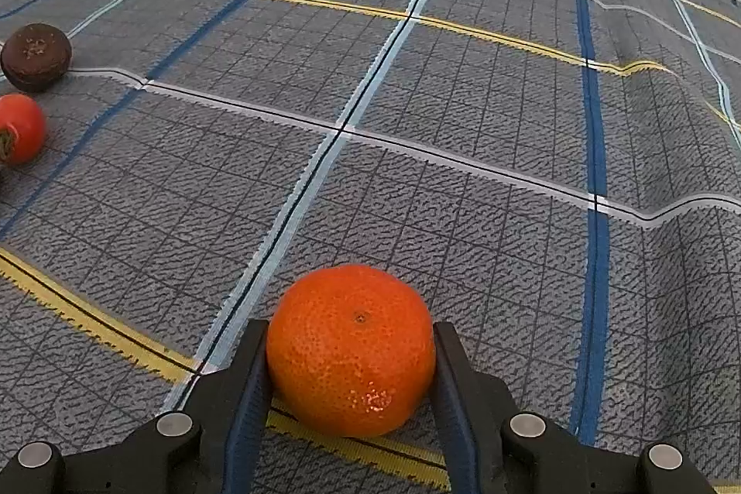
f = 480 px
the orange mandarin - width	3.9 cm
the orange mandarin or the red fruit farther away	The red fruit
